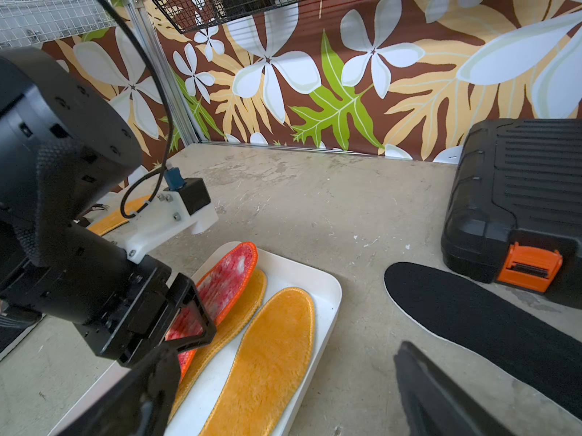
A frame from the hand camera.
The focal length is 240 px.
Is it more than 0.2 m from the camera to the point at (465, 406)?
no
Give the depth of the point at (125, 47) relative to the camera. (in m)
0.634 m
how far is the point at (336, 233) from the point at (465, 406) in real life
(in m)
0.328 m
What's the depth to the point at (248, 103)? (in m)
0.656 m
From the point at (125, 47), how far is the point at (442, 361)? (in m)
0.897 m
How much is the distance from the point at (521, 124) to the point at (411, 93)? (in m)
0.167 m
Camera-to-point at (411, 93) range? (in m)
0.455 m
